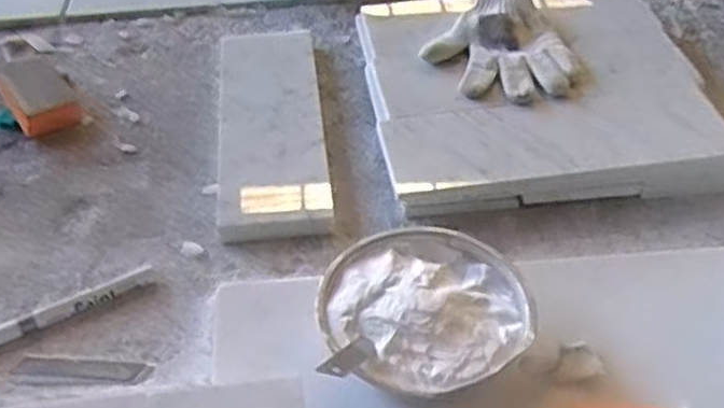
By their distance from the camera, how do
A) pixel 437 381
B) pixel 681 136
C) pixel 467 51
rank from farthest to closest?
pixel 467 51 → pixel 681 136 → pixel 437 381

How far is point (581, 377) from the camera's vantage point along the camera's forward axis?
1.865 ft

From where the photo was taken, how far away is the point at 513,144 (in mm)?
708

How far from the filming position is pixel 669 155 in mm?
701

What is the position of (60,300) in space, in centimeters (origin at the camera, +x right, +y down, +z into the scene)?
(-24.3, 7.8, 62.7)

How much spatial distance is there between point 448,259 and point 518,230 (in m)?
0.109

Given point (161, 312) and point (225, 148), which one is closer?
point (161, 312)

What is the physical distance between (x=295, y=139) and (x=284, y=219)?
100 mm

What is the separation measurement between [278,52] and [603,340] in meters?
0.455

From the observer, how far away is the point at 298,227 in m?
0.681

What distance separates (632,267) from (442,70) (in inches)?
10.35

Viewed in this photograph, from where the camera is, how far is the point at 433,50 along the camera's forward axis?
2.602 feet

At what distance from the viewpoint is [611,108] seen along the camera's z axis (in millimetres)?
737

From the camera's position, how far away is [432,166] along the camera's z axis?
69.1cm

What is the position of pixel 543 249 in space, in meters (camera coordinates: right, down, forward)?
(0.150, 0.038, 0.675)

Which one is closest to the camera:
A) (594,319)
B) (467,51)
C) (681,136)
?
(594,319)

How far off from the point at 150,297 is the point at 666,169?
17.66 inches

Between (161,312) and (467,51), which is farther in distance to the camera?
(467,51)

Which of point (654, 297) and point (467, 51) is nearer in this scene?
point (654, 297)

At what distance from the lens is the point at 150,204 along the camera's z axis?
720mm

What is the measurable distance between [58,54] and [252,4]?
9.14 inches

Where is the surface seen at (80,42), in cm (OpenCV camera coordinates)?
(-32.3, -18.5, 89.3)

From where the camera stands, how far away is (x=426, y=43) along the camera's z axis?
2.636ft
